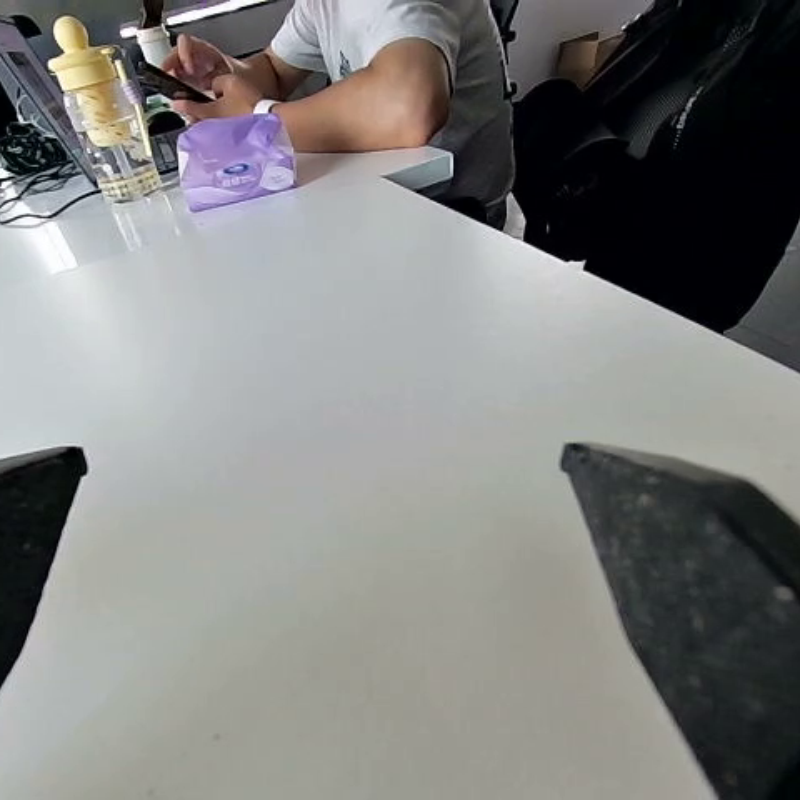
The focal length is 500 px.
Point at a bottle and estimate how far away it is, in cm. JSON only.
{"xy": [104, 100], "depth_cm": 56.0}
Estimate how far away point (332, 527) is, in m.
0.185
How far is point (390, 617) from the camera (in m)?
0.152
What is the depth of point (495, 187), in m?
0.768
